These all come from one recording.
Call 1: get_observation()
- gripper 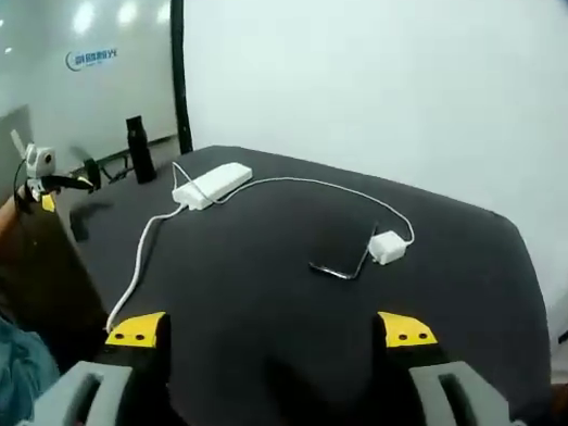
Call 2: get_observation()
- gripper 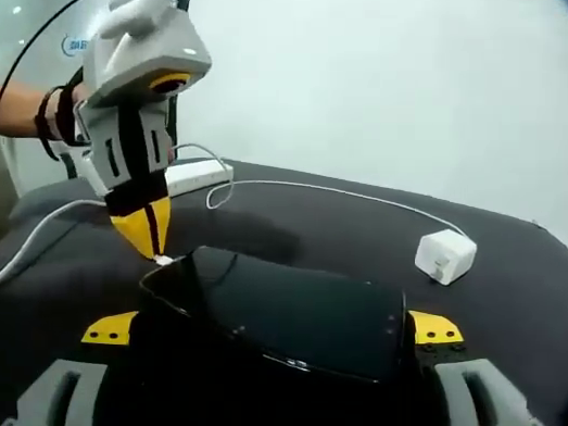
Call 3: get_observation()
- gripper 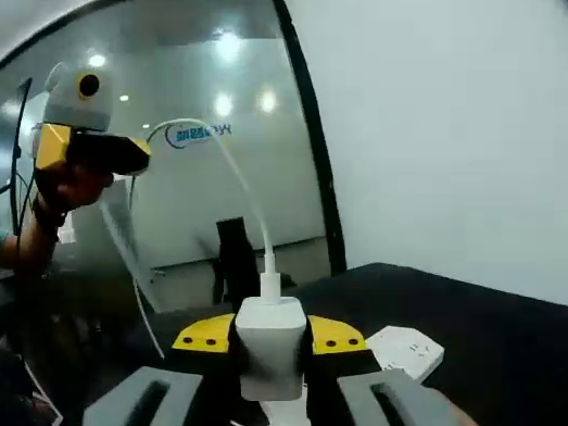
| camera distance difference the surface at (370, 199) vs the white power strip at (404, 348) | 434 mm |
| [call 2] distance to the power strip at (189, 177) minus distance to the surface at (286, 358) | 289 mm |
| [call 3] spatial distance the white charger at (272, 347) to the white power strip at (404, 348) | 214 mm |
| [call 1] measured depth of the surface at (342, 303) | 269 mm |
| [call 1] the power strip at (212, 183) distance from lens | 527 mm |
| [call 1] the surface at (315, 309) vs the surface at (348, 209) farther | The surface at (348, 209) |
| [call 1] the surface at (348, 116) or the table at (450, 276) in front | The table at (450, 276) |
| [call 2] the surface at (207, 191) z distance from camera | 376 mm |
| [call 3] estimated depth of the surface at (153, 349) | 310 mm |
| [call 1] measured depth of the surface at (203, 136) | 1008 mm |
